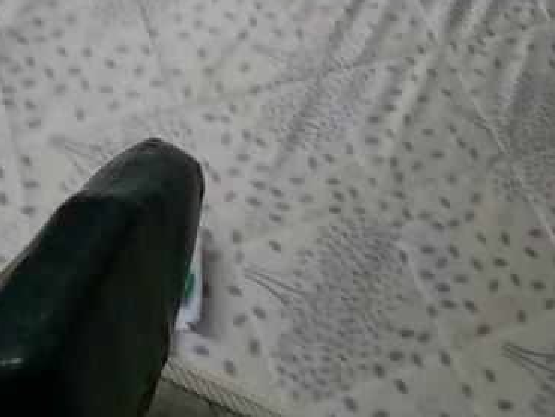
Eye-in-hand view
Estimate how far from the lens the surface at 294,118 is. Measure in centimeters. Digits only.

40.6

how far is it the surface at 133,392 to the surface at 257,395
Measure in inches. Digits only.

11.0

